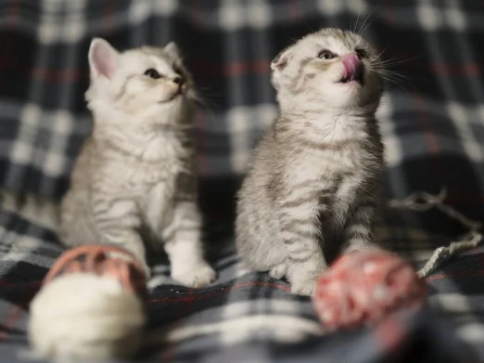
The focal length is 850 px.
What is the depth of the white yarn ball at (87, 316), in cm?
44.0
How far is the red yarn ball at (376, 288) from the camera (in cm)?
45.6
